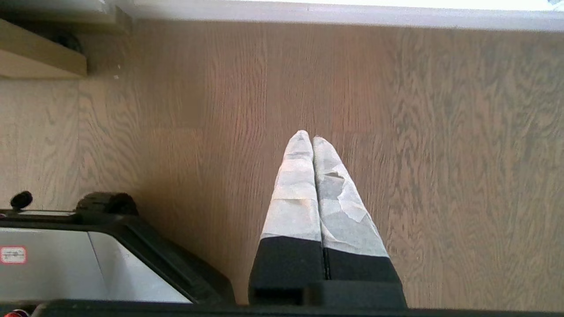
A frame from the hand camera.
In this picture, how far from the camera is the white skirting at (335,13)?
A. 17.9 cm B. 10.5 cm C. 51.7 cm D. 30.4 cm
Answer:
C. 51.7 cm
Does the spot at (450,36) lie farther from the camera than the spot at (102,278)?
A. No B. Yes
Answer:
B. Yes
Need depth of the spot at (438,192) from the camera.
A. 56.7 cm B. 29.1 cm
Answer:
A. 56.7 cm
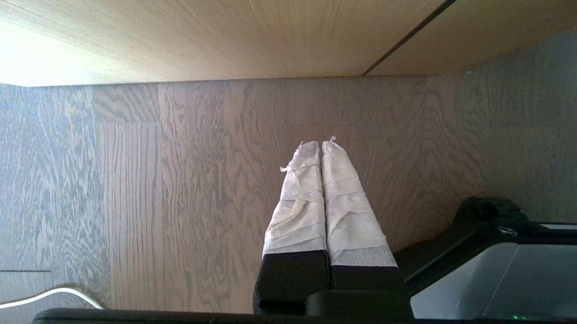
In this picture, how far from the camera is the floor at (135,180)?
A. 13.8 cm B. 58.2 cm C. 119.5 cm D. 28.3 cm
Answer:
B. 58.2 cm
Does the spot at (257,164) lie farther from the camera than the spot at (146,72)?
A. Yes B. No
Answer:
A. Yes
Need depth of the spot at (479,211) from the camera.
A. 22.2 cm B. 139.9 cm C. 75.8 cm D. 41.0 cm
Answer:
D. 41.0 cm
